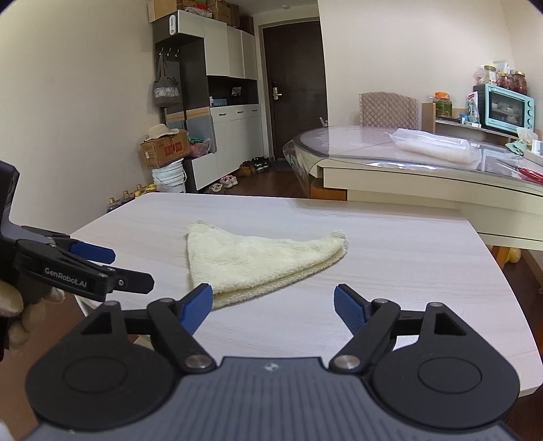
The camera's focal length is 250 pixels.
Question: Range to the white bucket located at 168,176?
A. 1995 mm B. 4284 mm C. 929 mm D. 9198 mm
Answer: A

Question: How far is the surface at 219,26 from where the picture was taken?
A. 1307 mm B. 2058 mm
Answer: B

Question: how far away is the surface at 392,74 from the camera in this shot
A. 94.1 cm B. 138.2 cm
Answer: B

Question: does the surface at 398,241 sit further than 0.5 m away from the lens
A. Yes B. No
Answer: B

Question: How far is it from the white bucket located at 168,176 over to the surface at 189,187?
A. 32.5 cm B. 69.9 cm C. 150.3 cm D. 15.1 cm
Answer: A

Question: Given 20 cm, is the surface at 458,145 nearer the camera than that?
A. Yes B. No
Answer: B

